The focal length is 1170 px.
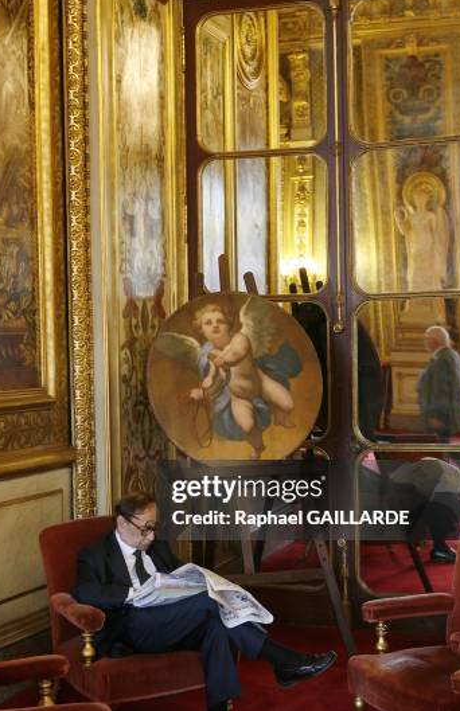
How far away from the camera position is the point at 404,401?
5571 millimetres

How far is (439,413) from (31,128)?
227cm

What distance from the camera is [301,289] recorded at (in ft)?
18.8

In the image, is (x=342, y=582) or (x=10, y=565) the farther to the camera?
(x=342, y=582)

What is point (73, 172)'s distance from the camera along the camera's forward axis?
523 cm

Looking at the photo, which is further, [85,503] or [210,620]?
[85,503]

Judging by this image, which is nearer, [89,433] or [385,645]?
[385,645]

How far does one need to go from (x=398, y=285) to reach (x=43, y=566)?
6.91ft

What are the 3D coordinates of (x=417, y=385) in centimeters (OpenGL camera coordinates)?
(89, -14, -557)

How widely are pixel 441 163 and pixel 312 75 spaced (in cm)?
77

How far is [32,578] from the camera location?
4.94 meters

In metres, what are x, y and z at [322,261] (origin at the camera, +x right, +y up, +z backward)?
(0.45, 0.46, -5.70)

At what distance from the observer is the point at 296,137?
5722 millimetres

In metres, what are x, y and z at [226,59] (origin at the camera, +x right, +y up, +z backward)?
(-0.02, 1.48, -5.86)

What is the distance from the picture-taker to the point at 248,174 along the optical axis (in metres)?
5.81

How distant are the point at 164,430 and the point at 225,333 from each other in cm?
50

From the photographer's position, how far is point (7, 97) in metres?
4.80

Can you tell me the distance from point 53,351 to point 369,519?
5.83 ft

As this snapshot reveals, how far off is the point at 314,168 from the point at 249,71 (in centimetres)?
61

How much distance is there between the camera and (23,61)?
4.95 metres

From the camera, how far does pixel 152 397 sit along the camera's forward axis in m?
5.13
